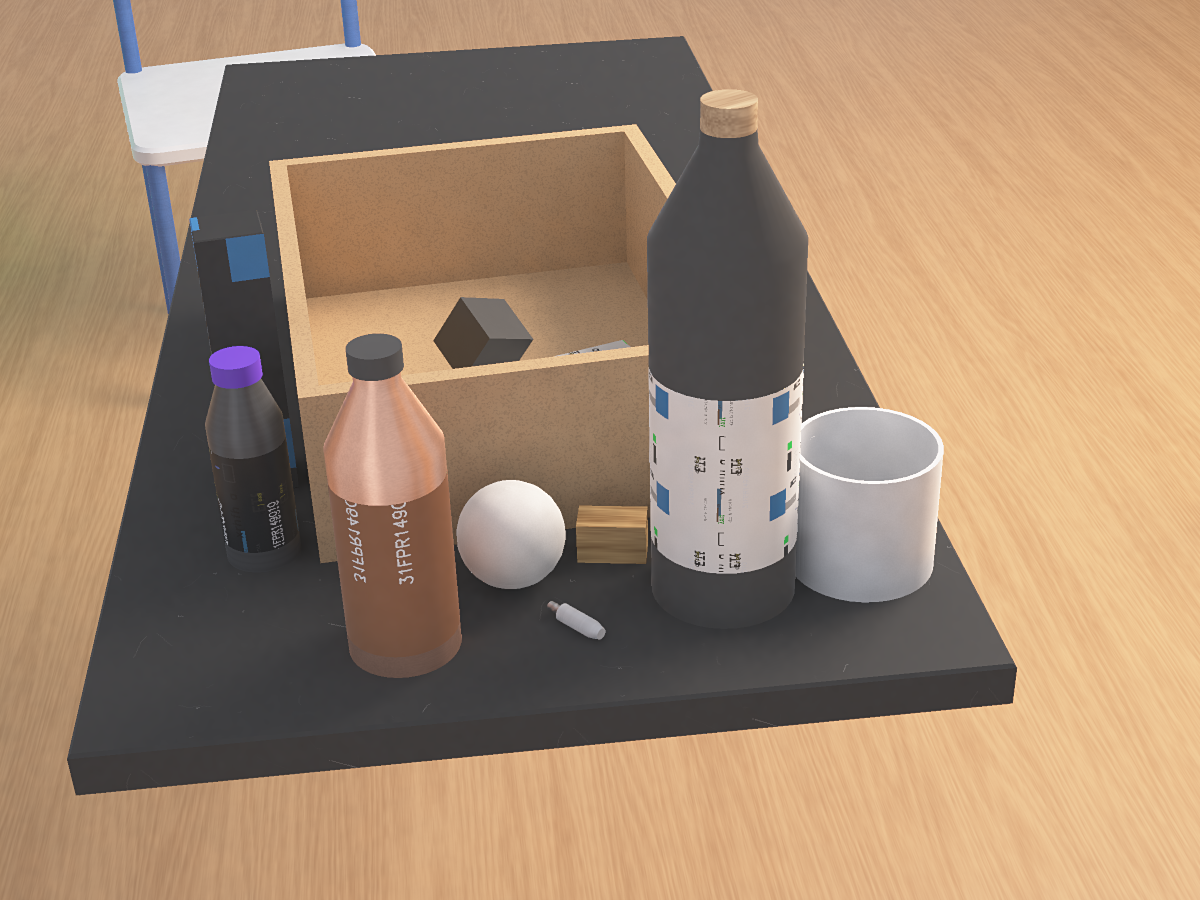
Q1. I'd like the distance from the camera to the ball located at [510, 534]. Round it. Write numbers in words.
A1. one hundred one centimetres

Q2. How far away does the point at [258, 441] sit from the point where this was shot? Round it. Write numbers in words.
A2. one hundred three centimetres

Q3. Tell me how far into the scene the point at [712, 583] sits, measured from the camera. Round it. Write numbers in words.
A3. ninety-nine centimetres

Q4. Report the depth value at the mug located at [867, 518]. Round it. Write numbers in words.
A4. one hundred centimetres

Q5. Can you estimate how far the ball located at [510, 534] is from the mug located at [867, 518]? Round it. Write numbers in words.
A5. twenty-one centimetres

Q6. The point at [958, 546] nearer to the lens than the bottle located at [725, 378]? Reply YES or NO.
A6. NO

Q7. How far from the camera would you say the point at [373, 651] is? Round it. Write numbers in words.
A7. ninety-seven centimetres

